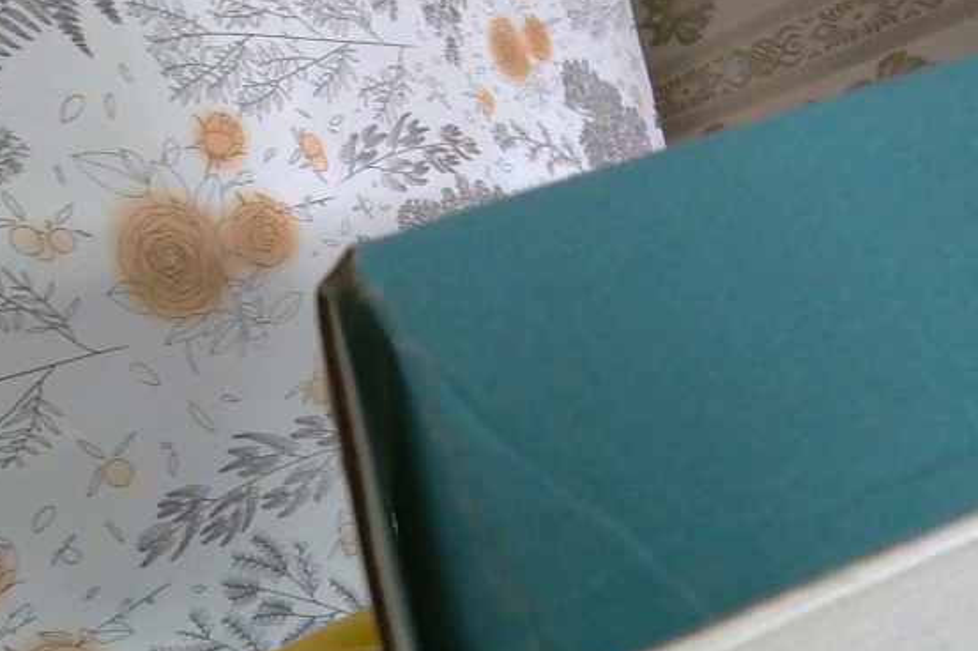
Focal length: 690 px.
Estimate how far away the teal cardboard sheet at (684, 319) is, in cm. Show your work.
Actual size ≈ 3.7 cm
Endpoints: (636, 161), (769, 596)
Apparent size = √((769 - 636)² + (596 - 161)²) = 455 px
Distance = focal length · actual size / apparent size = 690 · 3.7 / 455 = 5.6 cm
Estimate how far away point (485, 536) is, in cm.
5.1
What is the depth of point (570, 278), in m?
0.057
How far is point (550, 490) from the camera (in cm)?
5.2
